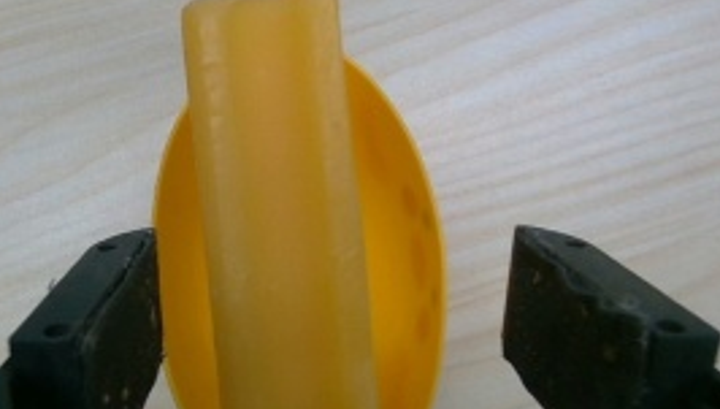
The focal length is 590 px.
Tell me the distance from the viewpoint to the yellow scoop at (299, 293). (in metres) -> 0.104 metres.
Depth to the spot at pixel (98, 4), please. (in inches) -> 8.6 inches.
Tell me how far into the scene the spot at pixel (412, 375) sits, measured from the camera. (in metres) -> 0.164 metres.
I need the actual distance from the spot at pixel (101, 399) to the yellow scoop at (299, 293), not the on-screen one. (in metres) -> 0.042 metres.
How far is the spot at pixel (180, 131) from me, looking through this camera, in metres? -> 0.161 metres.
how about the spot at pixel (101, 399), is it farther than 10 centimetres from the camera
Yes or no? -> No.
